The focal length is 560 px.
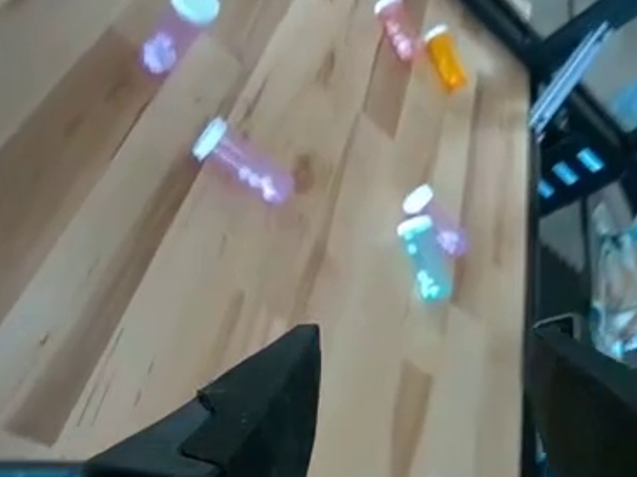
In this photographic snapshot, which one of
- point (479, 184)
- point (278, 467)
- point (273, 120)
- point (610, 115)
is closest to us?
point (278, 467)

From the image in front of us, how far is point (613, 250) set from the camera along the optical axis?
101.84 inches

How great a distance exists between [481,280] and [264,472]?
0.45 metres

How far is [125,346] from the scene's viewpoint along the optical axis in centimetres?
29.2

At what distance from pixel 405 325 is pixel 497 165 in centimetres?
25.6

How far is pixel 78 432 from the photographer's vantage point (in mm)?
265

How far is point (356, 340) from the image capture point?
14.88 inches

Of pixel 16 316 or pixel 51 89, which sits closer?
pixel 16 316

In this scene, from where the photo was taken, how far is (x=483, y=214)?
0.53 metres

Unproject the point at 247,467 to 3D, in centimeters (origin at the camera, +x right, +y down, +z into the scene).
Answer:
(-0.8, 2.5, 6.1)

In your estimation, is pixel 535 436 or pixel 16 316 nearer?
pixel 16 316

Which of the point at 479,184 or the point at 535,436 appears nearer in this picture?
the point at 535,436

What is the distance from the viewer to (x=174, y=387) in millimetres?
298

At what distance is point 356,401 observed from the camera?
0.36 meters

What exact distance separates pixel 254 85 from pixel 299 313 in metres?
0.17

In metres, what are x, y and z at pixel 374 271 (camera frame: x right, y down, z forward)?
(0.042, 0.024, 0.412)

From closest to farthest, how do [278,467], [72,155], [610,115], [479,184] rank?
[278,467], [72,155], [479,184], [610,115]

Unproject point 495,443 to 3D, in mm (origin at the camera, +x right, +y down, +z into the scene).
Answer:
(138, 159, 419)

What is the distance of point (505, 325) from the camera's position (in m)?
0.48

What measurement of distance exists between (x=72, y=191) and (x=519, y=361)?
371 mm

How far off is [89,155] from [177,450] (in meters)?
0.29

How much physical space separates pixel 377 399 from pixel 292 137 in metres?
0.19

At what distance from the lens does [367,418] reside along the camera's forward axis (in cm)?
35.8
